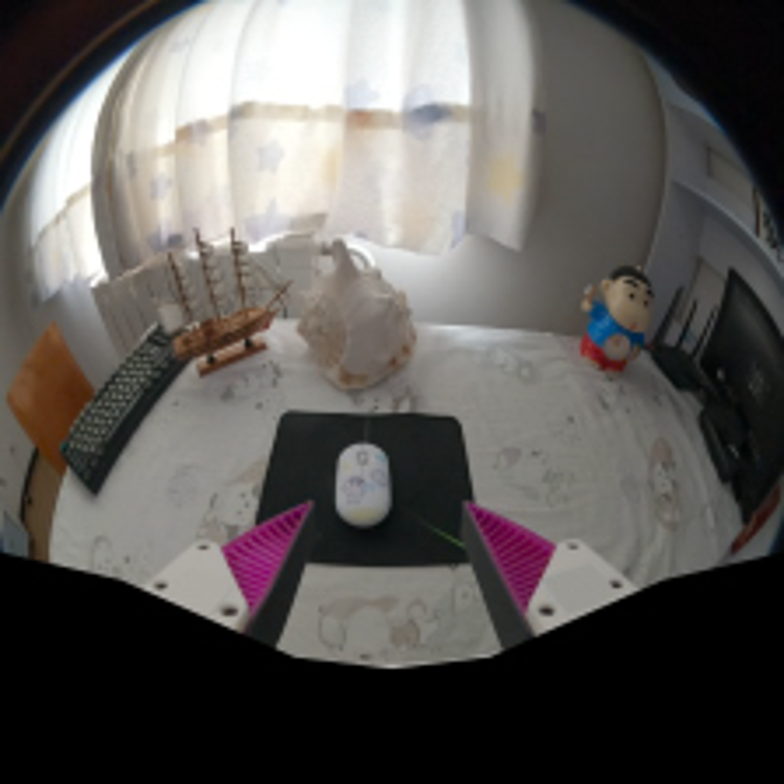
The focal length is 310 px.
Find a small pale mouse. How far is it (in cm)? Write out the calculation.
Pixel: (362, 484)
Opposite edges: (337, 486), (390, 486)
Apparent size = 390 - 337 = 53 px
Physical size: about 5.6 cm
Distance = focal length * physical size / apparent size = 310 * 5.6 / 53 = 32.8 cm
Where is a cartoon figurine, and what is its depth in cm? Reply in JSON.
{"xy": [614, 337], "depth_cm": 47.5}
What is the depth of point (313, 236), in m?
0.649
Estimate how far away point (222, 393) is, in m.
0.424
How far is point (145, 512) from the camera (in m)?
0.267
